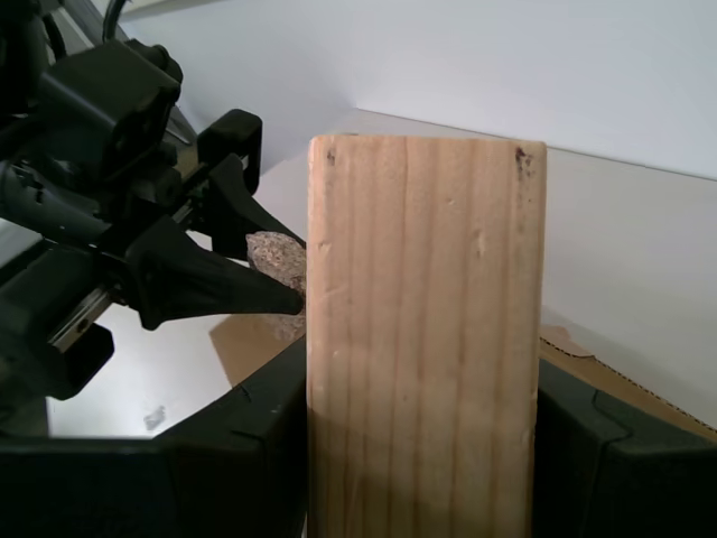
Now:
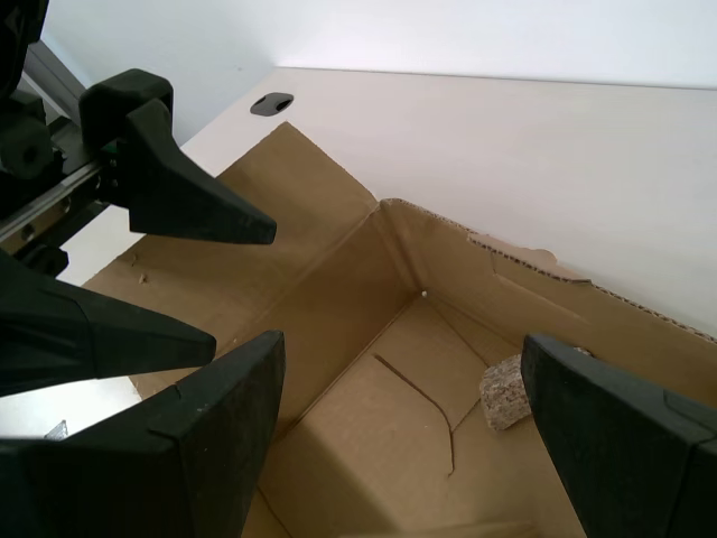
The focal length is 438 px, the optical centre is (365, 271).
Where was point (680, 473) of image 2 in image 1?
on the gripper
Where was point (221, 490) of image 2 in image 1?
on the gripper
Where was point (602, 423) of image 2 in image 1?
on the gripper
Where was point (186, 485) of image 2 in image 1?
on the gripper
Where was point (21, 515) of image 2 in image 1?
on the gripper
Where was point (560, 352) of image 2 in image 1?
on the gripper
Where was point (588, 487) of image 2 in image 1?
on the gripper
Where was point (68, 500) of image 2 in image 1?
on the gripper
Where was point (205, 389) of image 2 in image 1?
on the gripper
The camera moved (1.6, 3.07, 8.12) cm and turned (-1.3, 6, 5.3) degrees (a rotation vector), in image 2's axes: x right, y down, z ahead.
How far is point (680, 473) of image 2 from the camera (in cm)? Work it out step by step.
Same point in image 1: it moves with the camera, so can't triangulate
Depth: about 5.8 cm
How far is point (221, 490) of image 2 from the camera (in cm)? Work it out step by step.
Same point in image 1: it moves with the camera, so can't triangulate
Depth: about 7.1 cm
